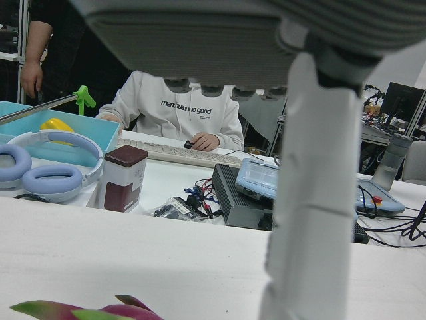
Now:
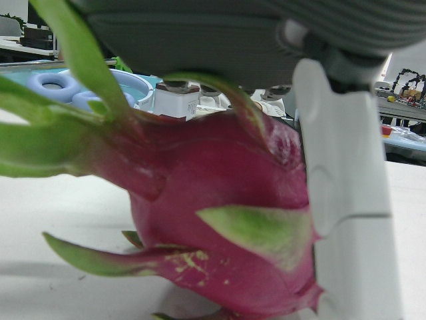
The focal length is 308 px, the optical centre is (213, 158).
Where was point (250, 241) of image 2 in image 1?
out of view
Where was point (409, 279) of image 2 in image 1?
out of view
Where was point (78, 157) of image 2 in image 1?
out of view
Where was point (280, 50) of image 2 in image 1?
on the gripper
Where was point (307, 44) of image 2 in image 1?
on the gripper
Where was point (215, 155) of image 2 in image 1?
out of view
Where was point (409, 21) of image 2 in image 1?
on the gripper
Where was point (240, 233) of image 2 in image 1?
out of view
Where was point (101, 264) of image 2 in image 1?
out of view
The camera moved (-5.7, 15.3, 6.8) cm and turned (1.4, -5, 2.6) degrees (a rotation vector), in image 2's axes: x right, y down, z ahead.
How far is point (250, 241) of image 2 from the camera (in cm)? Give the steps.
Same point in image 1: out of view, so can't triangulate
Estimated depth ≈ 10.2 cm
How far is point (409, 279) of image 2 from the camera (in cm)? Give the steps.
Same point in image 1: out of view, so can't triangulate
Estimated depth ≈ 22.4 cm
